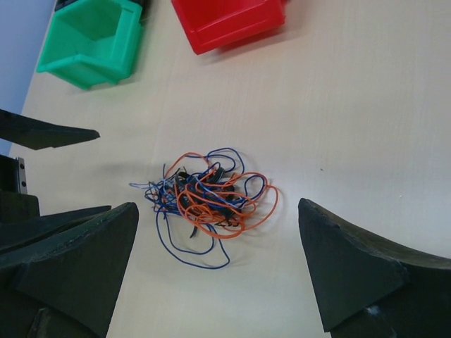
[INFO] TCP lateral offset to the red bin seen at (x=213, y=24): Left 8 mm.
[INFO] gripper advance to level with the red bin: 251 mm.
